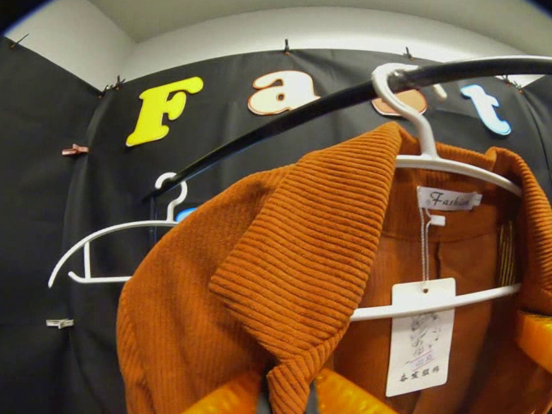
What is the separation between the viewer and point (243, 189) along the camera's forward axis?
12.1 centimetres

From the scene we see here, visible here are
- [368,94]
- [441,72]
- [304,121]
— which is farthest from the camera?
[304,121]

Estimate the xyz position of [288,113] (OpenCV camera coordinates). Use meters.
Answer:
(0.011, -0.096, 0.217)

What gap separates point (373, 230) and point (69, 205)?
3.471ft

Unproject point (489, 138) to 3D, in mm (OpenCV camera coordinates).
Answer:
(684, -294, 607)

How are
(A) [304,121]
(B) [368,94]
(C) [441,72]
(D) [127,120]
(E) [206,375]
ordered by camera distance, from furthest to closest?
(D) [127,120], (A) [304,121], (B) [368,94], (C) [441,72], (E) [206,375]

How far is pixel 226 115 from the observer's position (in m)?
0.80

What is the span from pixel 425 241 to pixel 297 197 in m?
0.10

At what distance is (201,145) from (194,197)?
0.20 m

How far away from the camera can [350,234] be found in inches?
3.67

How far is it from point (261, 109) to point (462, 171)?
762mm

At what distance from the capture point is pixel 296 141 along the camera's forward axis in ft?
2.41

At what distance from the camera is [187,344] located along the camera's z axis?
10.5cm

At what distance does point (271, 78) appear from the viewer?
0.83 m

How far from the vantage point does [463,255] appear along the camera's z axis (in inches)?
5.53

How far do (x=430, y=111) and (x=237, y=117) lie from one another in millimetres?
622

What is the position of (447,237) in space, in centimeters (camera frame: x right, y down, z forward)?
(11.3, 1.9, 14.3)

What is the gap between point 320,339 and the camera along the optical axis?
8.2 cm

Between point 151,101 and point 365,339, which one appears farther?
point 151,101

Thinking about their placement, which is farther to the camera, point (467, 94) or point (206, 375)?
point (467, 94)

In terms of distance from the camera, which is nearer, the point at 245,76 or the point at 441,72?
the point at 441,72

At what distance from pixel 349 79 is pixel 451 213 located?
0.83m

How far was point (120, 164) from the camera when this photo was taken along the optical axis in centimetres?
81.9
